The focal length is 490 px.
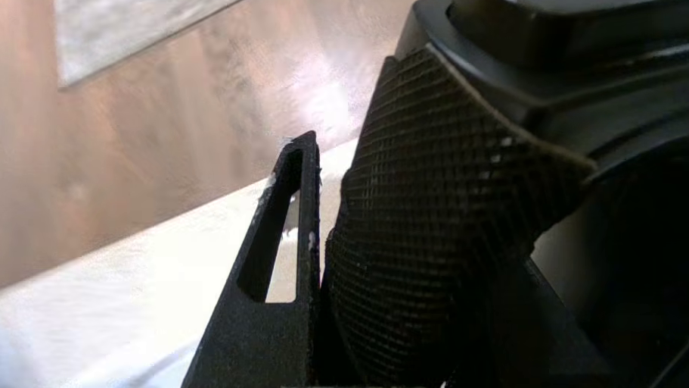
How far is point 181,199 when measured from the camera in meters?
1.515

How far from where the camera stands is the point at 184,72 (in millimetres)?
1682

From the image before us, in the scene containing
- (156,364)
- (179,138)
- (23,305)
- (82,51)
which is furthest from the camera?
(82,51)

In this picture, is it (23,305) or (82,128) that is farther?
(82,128)

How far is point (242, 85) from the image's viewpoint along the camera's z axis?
5.238 ft

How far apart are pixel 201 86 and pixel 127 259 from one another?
1.300m

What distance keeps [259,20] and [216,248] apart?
4.626 feet

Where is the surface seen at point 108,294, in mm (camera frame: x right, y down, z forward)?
(-218, 92, 445)

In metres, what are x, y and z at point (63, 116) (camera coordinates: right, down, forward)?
(-1.065, -0.293, 1.783)

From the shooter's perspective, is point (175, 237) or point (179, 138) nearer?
point (175, 237)

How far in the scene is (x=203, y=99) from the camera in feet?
5.314

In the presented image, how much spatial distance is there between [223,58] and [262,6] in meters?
0.234

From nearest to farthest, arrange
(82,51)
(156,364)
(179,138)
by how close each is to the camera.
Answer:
(156,364)
(179,138)
(82,51)

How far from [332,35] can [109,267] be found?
1.260 meters

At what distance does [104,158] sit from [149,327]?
1.430 m

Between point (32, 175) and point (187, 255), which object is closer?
point (187, 255)

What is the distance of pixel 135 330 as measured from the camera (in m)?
0.425

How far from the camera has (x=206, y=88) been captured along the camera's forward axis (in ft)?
5.363

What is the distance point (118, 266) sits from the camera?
452mm

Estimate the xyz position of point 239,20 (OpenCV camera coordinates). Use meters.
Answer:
(-0.375, -0.615, 1.692)

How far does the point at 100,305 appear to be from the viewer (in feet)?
1.456

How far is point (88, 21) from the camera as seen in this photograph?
1912mm

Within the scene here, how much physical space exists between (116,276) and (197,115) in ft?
4.069
